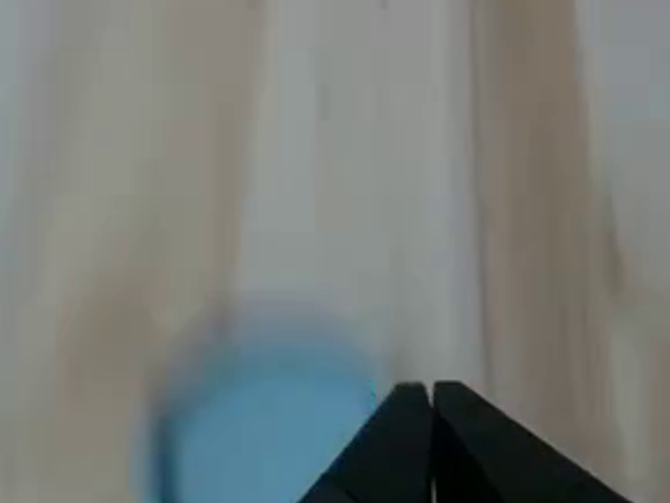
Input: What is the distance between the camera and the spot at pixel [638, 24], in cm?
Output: 23.7 cm or so.
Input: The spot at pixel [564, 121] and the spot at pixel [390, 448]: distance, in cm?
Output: About 17.3 cm apart.
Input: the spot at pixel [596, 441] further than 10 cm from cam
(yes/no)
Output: Yes
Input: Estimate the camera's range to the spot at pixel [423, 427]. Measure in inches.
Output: Close to 3.4 in.
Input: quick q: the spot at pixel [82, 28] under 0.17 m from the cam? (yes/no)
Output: No
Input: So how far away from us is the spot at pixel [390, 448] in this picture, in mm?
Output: The camera is 80 mm from the spot at pixel [390, 448].
